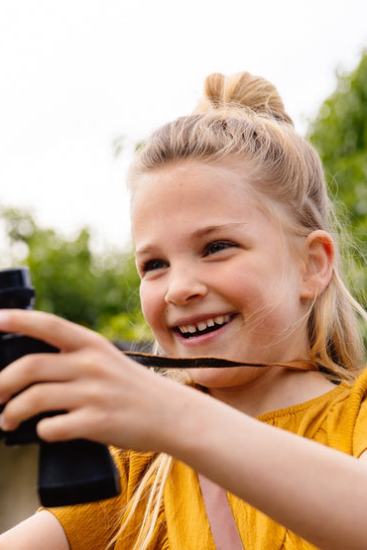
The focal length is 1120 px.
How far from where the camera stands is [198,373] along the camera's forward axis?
176cm

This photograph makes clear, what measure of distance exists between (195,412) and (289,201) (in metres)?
0.73

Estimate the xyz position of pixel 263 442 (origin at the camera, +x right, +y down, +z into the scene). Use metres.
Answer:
(0.08, 0.18, 1.17)

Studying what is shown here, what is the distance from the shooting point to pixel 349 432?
156 cm

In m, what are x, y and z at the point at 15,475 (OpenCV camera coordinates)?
(-0.77, 0.92, 5.10)

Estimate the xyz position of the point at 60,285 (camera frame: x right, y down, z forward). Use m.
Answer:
(-1.52, 0.14, 13.82)

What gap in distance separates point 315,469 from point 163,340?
57 centimetres

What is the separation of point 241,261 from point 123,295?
39.1 feet

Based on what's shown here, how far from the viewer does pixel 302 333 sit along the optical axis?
1.79m

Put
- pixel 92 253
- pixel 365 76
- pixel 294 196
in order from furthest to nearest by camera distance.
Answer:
pixel 92 253, pixel 365 76, pixel 294 196

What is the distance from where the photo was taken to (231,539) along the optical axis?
4.95 feet

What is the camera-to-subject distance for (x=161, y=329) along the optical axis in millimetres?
1710

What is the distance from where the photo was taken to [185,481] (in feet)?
5.52

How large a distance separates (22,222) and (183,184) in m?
14.7

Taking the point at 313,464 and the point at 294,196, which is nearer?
the point at 313,464

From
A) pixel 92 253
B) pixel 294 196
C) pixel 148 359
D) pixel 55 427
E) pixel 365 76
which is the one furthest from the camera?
pixel 92 253

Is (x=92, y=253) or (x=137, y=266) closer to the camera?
(x=137, y=266)

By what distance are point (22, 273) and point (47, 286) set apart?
12.6 metres

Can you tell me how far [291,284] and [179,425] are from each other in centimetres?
66

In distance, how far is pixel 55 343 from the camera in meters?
1.12

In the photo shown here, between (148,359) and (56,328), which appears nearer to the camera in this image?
(56,328)

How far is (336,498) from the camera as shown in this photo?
1192mm

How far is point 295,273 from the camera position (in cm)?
178
